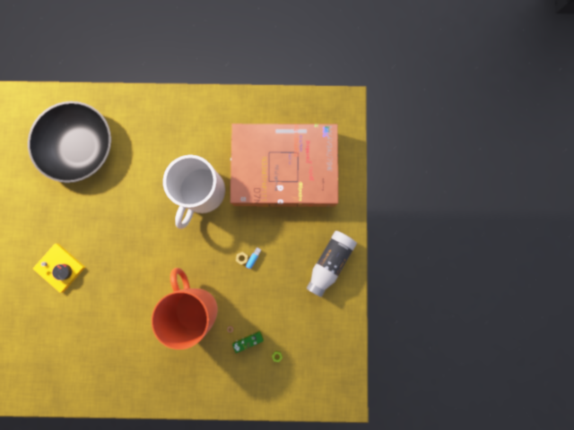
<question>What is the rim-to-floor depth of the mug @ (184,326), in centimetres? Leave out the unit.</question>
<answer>10.8</answer>
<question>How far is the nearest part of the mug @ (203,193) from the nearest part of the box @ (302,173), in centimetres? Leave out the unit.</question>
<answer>1.7</answer>
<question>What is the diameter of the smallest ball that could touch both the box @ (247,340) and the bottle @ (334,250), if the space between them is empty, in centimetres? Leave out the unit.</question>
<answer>11.2</answer>
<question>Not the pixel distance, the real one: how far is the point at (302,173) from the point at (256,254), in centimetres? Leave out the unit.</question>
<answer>16.7</answer>
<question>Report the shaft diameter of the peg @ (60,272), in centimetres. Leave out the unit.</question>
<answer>2.9</answer>
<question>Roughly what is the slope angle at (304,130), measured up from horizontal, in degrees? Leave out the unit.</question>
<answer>0</answer>
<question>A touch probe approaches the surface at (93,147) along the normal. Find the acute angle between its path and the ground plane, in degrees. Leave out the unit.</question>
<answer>90</answer>
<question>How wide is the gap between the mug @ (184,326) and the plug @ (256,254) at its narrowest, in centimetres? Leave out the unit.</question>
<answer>7.9</answer>
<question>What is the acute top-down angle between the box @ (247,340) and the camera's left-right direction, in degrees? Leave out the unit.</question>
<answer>23</answer>
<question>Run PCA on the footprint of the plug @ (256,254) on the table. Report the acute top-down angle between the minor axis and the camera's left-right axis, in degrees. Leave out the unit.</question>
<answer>31</answer>
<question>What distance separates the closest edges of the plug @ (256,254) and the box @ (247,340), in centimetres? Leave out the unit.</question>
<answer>11.0</answer>
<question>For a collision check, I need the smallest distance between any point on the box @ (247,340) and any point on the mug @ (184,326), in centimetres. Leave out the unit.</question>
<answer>4.7</answer>
